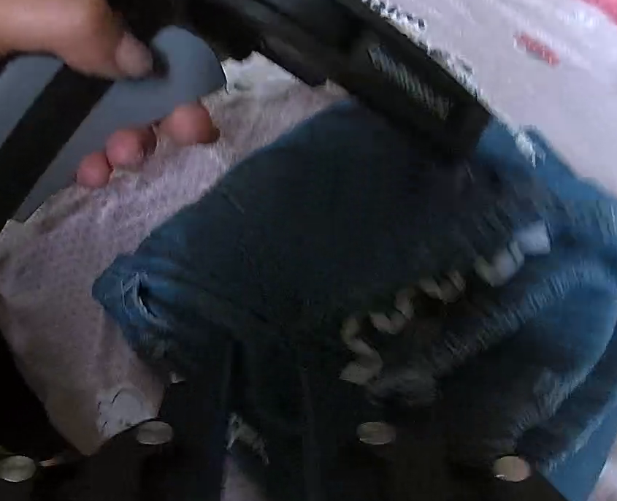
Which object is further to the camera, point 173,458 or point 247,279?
point 247,279

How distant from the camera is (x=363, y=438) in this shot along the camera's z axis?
7.7cm

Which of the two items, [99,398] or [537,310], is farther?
[99,398]

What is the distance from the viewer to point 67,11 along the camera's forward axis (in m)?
0.090

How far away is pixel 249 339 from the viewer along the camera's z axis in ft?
0.413

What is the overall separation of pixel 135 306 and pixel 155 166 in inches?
3.69

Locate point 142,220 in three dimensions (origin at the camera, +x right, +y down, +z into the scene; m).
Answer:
(-0.073, -0.013, 0.188)

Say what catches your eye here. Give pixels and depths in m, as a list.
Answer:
- pants (340,223): 0.144 m

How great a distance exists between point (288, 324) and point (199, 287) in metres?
0.029

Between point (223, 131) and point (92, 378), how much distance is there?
135 millimetres

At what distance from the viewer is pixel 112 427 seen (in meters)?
0.148

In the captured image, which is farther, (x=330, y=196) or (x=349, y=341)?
(x=330, y=196)

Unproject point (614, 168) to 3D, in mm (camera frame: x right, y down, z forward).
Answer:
(235, -59, 279)

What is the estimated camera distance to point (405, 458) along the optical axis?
70 mm

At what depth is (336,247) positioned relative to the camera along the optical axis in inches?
5.45

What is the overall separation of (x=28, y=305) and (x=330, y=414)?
0.154 m

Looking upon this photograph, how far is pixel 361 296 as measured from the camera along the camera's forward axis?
0.127 m

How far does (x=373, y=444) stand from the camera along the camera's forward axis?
0.245ft
